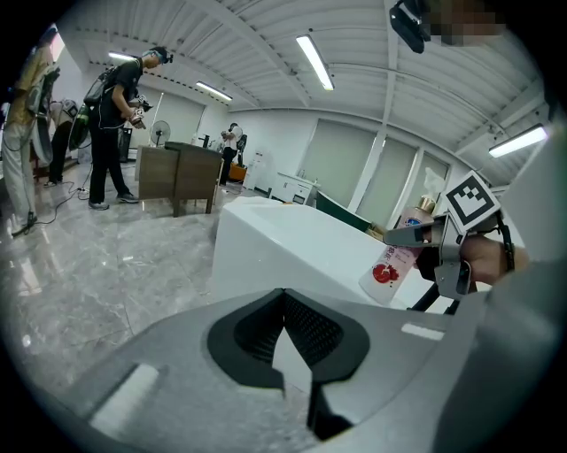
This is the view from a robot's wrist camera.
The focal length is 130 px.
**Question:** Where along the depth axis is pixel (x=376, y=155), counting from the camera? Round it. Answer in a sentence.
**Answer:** That's 2.5 m.

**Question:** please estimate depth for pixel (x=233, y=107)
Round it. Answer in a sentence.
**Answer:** The depth is 4.3 m.

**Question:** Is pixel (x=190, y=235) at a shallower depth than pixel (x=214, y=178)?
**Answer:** Yes

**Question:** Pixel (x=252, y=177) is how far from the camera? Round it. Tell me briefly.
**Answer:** Approximately 4.0 m.

